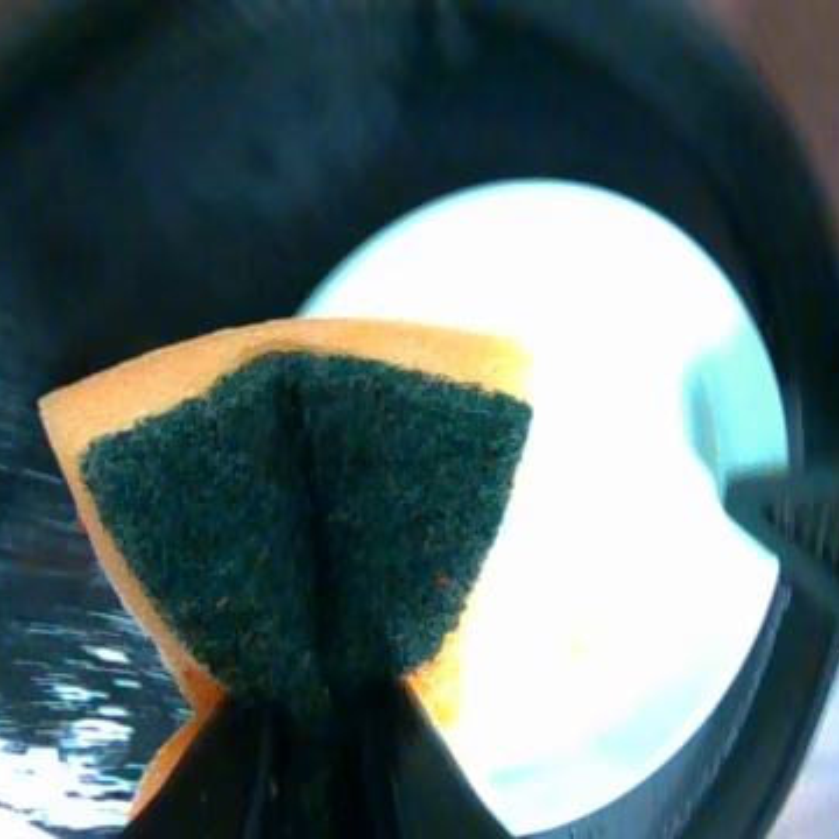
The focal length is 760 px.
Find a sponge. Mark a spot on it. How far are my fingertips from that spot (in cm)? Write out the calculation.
Where the fingertips would meet: pixel (309, 689), depth ≈ 9.5 cm
Sponge: pixel (292, 453), depth ≈ 8.5 cm
Ahead = object depth − fingertip depth = 8.5 − 9.5 = -1.0 cm
Right of the fingertips ≈ -0.2 cm
Down from the fingertips ≈ -3.0 cm
Distance = √(ahead² + right² + down²) = √((-1.0)² + (-0.2)² + (-3.0)²) = 3.2 cm
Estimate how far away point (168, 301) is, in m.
0.190
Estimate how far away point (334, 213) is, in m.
0.206
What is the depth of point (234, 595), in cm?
8.5
